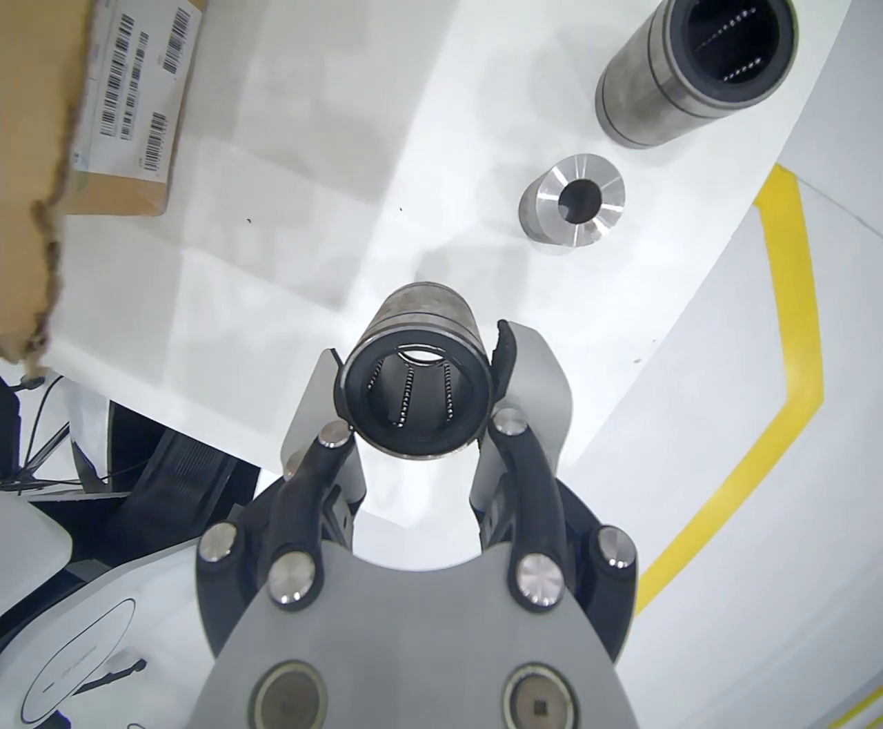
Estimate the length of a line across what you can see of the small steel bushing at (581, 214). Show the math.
Physical span: about 3.7 cm
Edge pixels: (548, 171), (600, 238)
Apparent span = sqrt((600 - 548)^2 + (238 - 171)^2) = 85 px
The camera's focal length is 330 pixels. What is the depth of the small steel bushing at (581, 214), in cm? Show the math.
Depth = focal length * physical span / apparent span = 330 * 3.7 / 85 = 14.4 cm
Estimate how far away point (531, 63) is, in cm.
16.3
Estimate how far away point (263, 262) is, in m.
0.22
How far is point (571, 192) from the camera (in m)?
0.14
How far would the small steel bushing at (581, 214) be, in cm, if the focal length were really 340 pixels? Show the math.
Depth = focal length * physical span / apparent span = 340 * 3.7 / 85 = 14.8 cm
